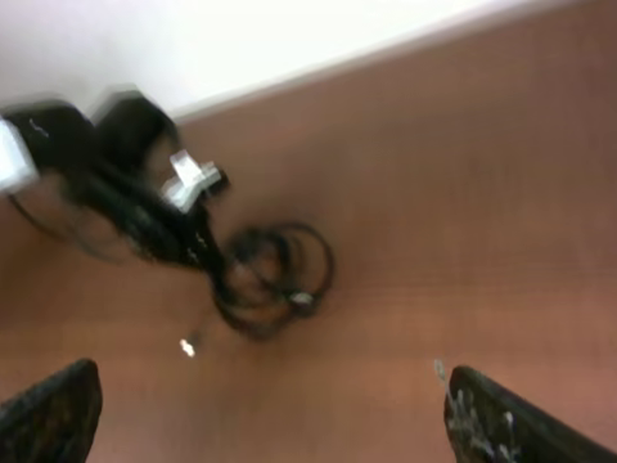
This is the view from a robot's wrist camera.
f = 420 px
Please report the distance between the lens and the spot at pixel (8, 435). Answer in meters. about 0.060 meters
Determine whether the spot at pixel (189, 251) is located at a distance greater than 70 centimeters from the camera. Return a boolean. false
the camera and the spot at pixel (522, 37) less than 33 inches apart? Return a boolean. true
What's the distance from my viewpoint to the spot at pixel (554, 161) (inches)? about 17.6 inches
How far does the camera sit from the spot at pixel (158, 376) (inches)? about 19.3 inches
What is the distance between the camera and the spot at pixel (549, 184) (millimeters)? about 434 millimeters
